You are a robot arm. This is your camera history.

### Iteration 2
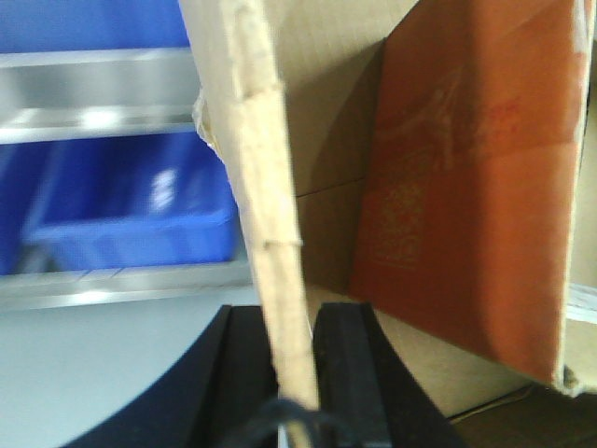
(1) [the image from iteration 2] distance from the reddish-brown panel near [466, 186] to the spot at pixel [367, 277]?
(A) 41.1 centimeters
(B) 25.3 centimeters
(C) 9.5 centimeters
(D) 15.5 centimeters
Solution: C

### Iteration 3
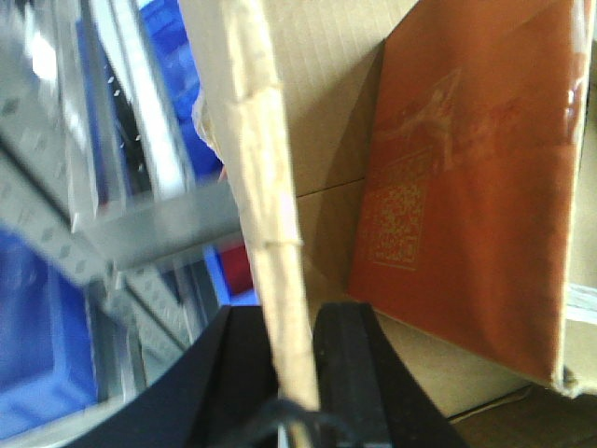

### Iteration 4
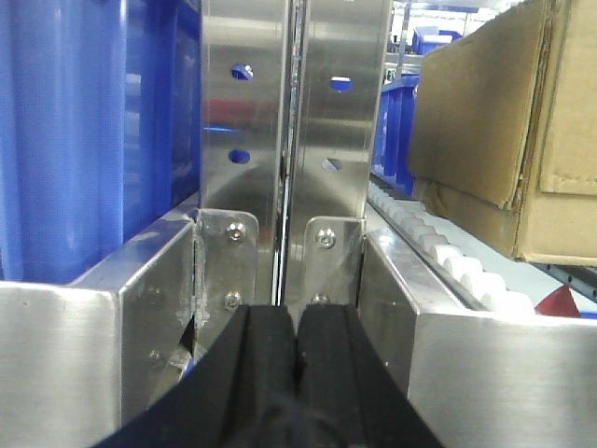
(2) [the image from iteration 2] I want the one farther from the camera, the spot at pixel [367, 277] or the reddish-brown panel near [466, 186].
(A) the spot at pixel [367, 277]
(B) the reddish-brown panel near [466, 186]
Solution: A
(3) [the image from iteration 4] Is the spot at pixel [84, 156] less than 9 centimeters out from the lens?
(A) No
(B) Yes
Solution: A
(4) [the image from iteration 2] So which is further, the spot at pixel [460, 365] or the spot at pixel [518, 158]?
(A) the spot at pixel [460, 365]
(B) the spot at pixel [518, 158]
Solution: A
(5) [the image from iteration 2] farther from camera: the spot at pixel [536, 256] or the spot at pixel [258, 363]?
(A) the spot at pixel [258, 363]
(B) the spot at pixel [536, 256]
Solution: B
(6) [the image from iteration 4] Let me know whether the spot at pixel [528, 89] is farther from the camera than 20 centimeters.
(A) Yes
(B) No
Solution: A
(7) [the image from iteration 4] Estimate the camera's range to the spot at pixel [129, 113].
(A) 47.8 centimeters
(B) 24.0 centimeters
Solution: B
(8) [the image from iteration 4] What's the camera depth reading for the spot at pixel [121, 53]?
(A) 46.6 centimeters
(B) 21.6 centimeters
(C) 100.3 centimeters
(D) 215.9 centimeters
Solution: B
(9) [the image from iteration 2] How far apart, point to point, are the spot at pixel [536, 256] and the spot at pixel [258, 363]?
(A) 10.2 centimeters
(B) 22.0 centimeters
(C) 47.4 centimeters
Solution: A
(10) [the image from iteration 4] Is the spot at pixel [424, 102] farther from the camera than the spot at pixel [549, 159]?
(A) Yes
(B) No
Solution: A
